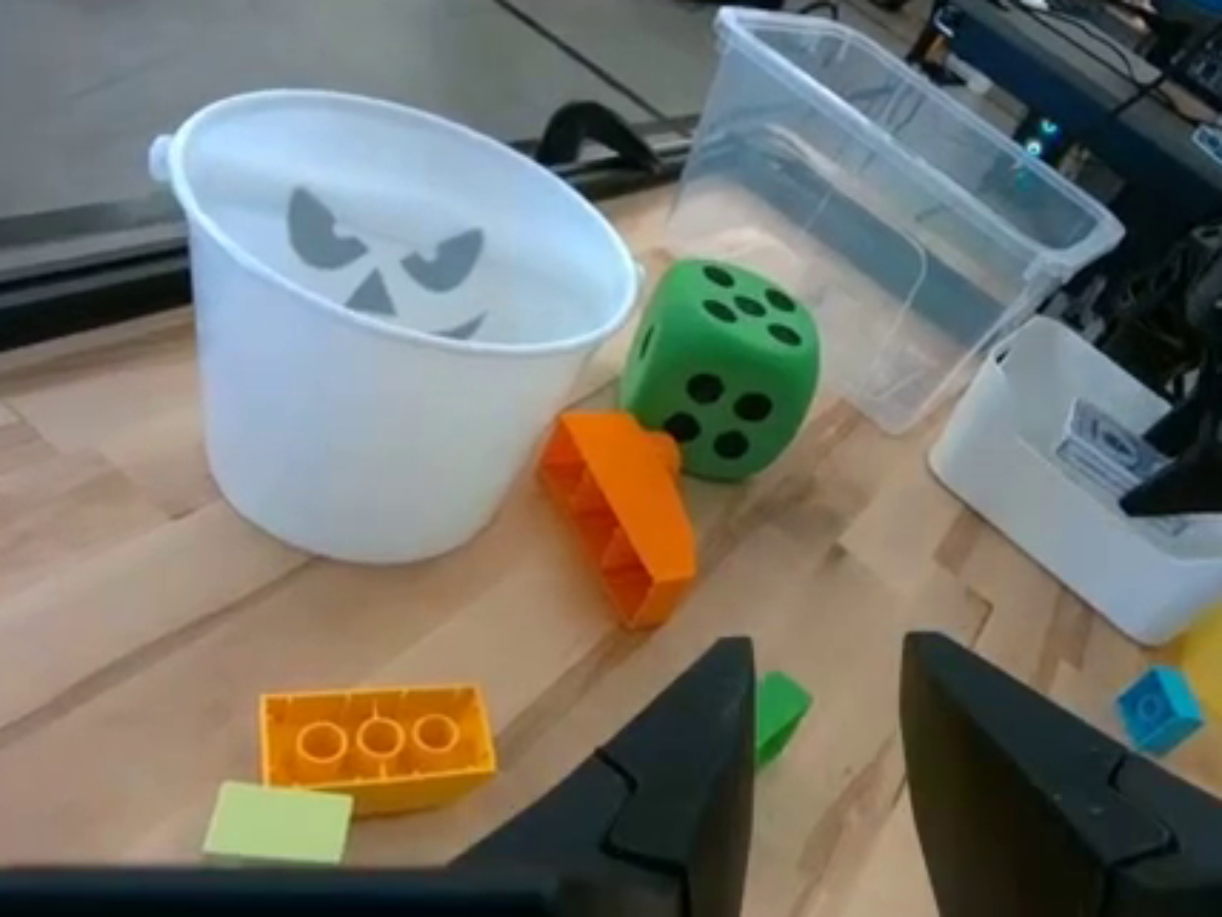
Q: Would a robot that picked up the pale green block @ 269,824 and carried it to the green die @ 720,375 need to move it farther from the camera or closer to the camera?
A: Farther.
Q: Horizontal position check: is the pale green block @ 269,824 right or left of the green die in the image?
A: Left.
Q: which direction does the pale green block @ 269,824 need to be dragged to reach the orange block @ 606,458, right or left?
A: Right.
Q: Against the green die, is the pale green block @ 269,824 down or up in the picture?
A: Down.
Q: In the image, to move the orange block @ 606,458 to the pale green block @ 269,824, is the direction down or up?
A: Down.
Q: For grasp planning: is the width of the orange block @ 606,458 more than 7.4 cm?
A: No.
